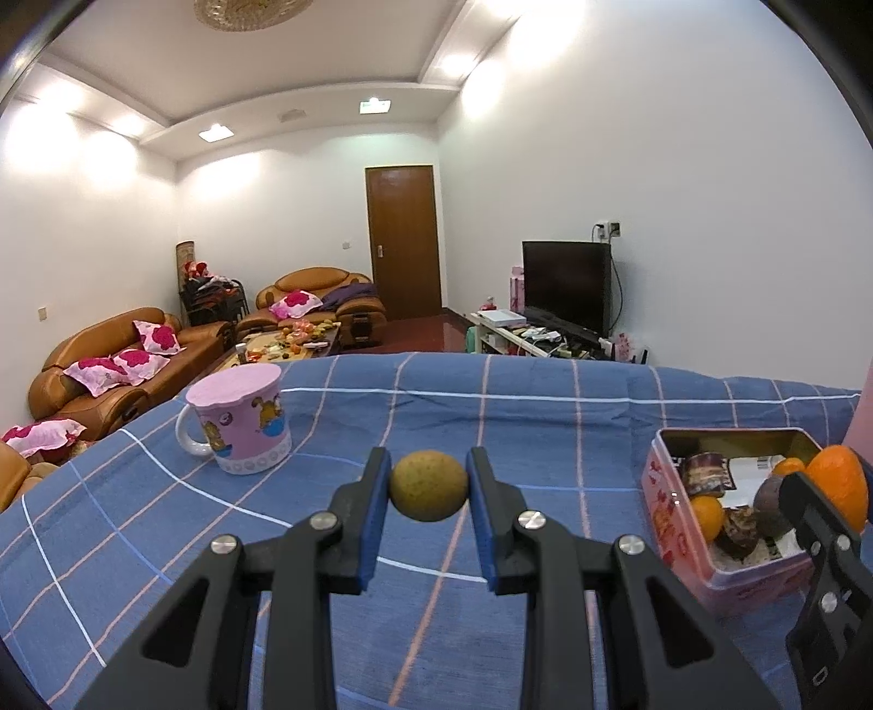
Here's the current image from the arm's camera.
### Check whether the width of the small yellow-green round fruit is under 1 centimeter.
No.

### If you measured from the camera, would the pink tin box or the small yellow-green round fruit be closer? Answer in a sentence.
The small yellow-green round fruit is the nearer one.

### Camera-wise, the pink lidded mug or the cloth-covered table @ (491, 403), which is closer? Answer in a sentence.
The pink lidded mug is nearer.

